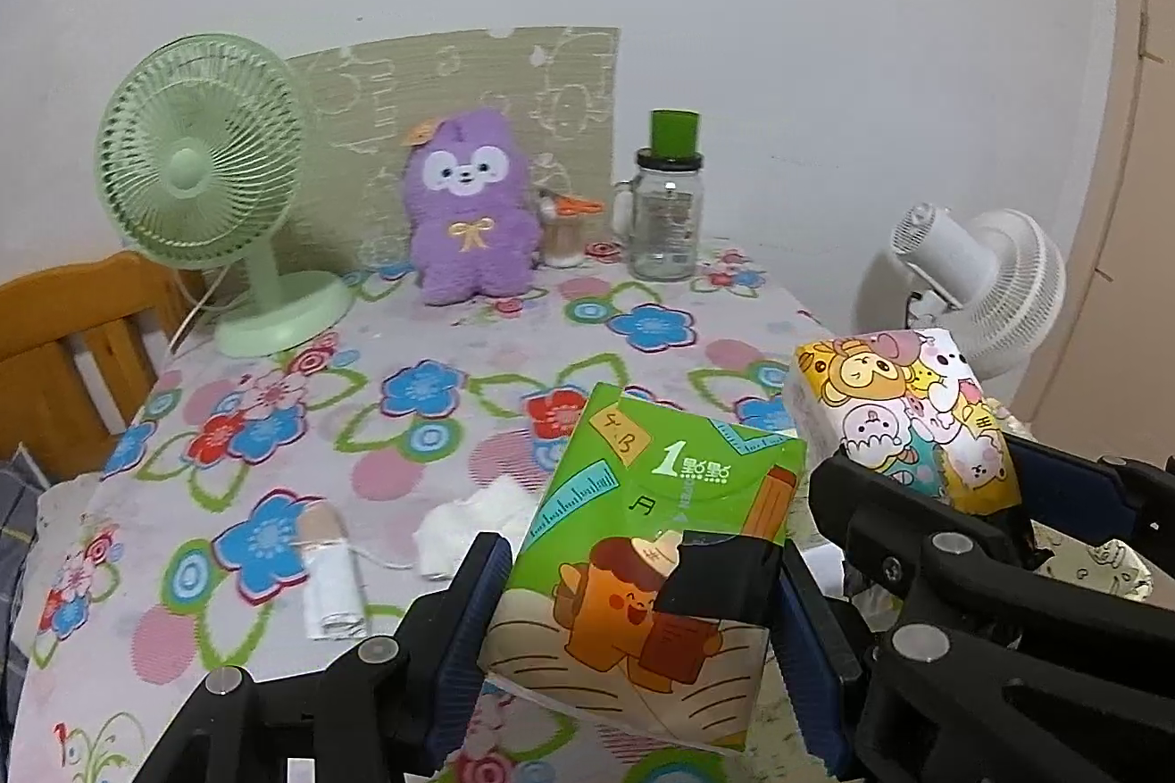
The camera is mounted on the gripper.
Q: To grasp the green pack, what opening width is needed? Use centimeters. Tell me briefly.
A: It measures about 4.6 centimetres.
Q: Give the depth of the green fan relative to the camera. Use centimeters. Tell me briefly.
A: Somewhere near 29.4 centimetres.
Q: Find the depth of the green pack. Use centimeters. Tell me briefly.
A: Somewhere near 11.2 centimetres.
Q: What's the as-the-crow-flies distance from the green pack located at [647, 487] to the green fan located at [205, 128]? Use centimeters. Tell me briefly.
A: I'd say 44.9 centimetres.
